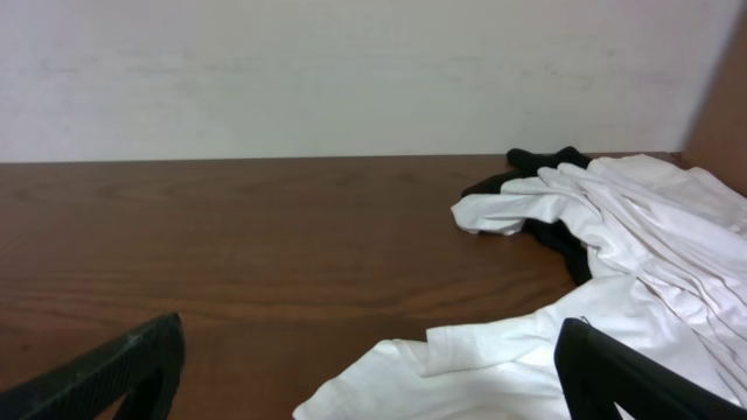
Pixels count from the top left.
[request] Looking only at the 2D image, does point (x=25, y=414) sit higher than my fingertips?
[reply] no
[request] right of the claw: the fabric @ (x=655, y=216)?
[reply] yes
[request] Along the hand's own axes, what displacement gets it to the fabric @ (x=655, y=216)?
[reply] 27.6 cm right, 8.8 cm down, 25.9 cm forward
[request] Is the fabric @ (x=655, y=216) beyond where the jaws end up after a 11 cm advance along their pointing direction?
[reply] yes
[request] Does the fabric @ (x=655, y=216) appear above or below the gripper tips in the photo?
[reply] above
